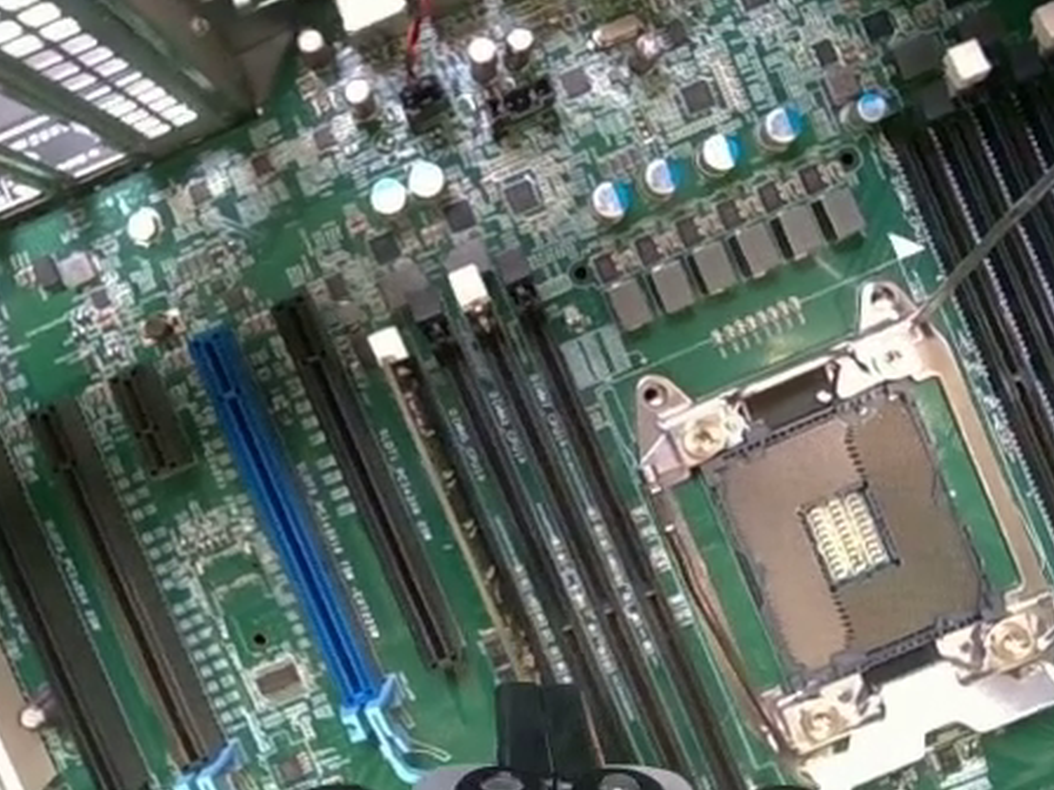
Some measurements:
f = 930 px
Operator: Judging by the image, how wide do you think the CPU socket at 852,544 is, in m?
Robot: Roughly 0.08 m
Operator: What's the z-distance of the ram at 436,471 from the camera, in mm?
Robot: Roughly 215 mm
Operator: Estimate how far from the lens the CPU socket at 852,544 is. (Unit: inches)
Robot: Roughly 8 in
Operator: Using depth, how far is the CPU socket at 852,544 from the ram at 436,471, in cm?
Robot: Roughly 10 cm
